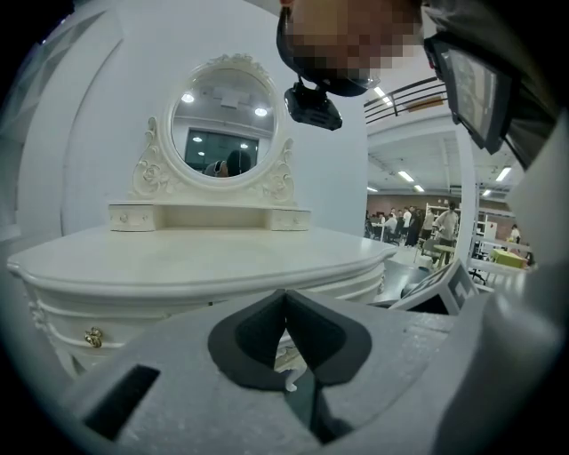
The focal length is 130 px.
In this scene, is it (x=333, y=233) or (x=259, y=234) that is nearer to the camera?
(x=259, y=234)

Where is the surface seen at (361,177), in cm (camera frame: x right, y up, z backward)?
(57.8, 35.9, -90.3)

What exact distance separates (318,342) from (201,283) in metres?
0.13

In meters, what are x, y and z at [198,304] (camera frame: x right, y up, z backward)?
(-0.107, -0.099, -0.136)

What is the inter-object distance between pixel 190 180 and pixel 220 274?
17.08 inches

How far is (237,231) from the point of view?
16.75 inches

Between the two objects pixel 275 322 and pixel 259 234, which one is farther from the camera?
pixel 259 234

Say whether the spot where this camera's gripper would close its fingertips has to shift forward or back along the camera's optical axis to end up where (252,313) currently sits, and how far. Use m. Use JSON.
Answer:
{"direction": "back", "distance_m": 0.040}

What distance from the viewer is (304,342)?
0.08m

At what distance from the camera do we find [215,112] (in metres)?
0.45

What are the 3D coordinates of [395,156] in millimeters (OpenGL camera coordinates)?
(3142, 1938, -2943)

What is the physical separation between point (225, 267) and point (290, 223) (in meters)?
0.34

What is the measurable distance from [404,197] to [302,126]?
5.93 metres

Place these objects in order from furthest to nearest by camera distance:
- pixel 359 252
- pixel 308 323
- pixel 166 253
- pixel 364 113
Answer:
pixel 364 113, pixel 359 252, pixel 166 253, pixel 308 323

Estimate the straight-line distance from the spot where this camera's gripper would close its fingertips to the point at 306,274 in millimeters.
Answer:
82

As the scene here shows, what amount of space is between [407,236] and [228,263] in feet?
19.38

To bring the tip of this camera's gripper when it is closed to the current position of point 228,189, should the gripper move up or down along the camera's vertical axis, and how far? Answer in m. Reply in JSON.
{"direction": "up", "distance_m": 0.189}

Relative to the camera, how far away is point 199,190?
17.33 inches

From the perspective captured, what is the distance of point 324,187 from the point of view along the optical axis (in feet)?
2.41

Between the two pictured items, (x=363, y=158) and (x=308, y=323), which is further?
(x=363, y=158)

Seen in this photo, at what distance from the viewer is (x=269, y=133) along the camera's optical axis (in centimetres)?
56.5

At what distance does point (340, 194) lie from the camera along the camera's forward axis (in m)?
0.81

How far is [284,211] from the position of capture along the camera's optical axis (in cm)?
48.2

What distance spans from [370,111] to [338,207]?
11.709ft

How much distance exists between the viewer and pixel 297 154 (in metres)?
0.63

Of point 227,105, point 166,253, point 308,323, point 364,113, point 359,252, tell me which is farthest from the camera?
point 364,113

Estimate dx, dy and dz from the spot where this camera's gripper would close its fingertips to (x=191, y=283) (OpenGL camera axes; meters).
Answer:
(-0.113, -0.013, -0.017)
